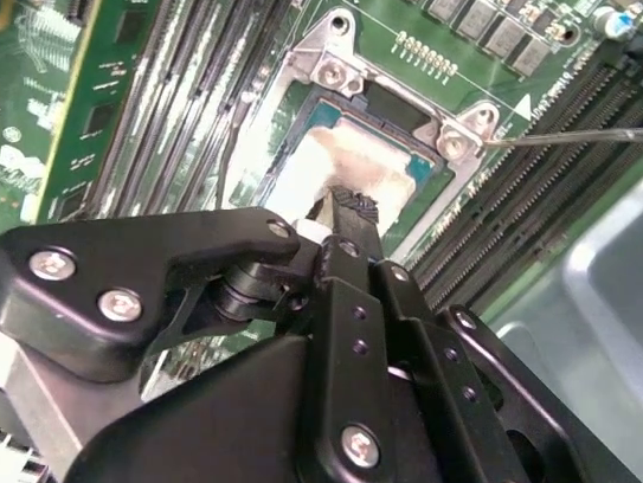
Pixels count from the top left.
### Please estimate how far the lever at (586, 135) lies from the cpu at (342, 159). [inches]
2.8

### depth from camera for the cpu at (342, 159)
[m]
0.157

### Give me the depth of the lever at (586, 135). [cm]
11.9

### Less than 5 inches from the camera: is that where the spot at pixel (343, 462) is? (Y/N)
Y

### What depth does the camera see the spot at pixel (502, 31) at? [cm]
13.7

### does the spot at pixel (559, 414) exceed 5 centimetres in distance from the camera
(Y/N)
Y

